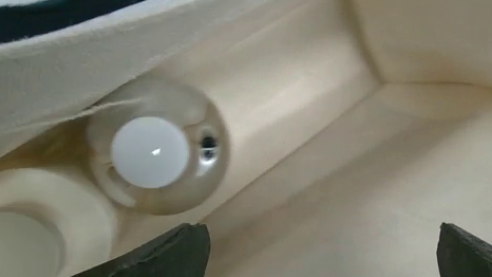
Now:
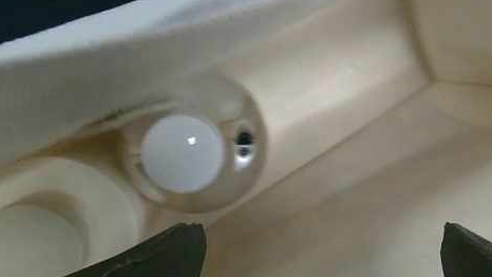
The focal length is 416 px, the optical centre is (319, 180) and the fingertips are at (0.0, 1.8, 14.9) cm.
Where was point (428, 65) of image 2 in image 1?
[376, 68]
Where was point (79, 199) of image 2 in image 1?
[53, 207]
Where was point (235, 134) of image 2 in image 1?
[200, 138]
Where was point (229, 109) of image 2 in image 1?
[193, 114]
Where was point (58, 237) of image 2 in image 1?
[36, 242]
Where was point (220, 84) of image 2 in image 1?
[183, 91]
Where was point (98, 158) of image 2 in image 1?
[68, 167]
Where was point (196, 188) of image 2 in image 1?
[168, 184]
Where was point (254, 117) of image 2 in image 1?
[217, 123]
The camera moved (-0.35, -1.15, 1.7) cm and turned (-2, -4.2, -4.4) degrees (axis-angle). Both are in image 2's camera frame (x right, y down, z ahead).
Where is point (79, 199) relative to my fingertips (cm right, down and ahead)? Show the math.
Match in image 1: (53, 207)
Lens distortion: small
Without the rotation = (53, 207) rotated by (2, 4.2, 4.4) degrees = (94, 173)
Shift in y = 173 - 199 = -26 px
Pixels from centre = 173 - 180 = -7 px
Depth = (focal length * move down - pixels from centre * move ahead) / shift = (416 * (-1.15) - (-7) * 1.7) / (-26) = (-478.4 - (-11.9)) / (-26) = -466.5 / (-26) = 17.9 cm
Right of the camera = (x - centre x) * depth / focal length = (79 - 319) * 17.9 / 416 = -10.3 cm
Down from the camera = (y - centre y) * depth / focal length = (199 - 180) * 17.9 / 416 = 0.8 cm
From the fingertips = (right, down, depth) - fingertips = (-10.3, 0.8, 17.9) - (0.0, 1.8, 14.9) = (-10.3, -1.0, 3.0) cm
Between the fingers? no
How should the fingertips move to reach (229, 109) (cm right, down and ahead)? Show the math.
Match in image 1: (193, 114)
Lens distortion: small
Without the rotation = (193, 114) rotated by (2, 4.2, 4.4) degrees = (231, 92)
Shift in y = 92 - 109 = -17 px
Pixels from centre = 92 - 180 = -88 px
Depth = (focal length * move down - pixels from centre * move ahead) / shift = (416 * (-1.15) - (-88) * 1.7) / (-17) = (-478.4 - (-149.6)) / (-17) = -328.8 / (-17) = 19.3 cm
Right of the camera = (x - centre x) * depth / focal length = (229 - 319) * 19.3 / 416 = -4.2 cm
Down from the camera = (y - centre y) * depth / focal length = (109 - 180) * 19.3 / 416 = -3.3 cm
From the fingertips = (right, down, depth) - fingertips = (-4.2, -3.3, 19.3) - (0.0, 1.8, 14.9) = (-4.2, -5.1, 4.4) cm
Between the fingers? no
